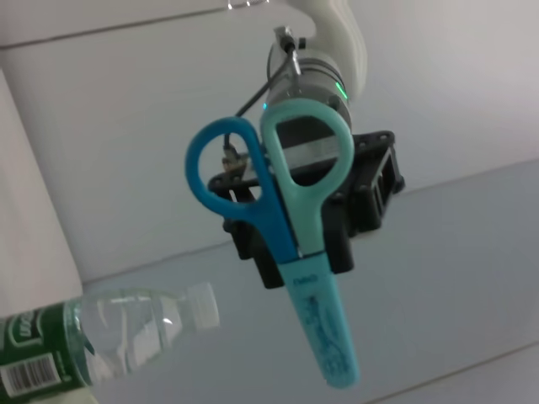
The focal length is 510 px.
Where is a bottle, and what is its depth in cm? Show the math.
Position in the image: (85, 341)
Endpoints: (92, 295), (114, 377)
Apparent size = √((114 − 92)² + (377 − 295)²) = 85 px
Physical size ≈ 5.5 cm
Depth = focal length × physical size / apparent size = 510 × 5.5 / 85 = 33.0 cm
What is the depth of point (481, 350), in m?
0.63
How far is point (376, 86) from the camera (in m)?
0.87
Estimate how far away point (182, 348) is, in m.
0.69
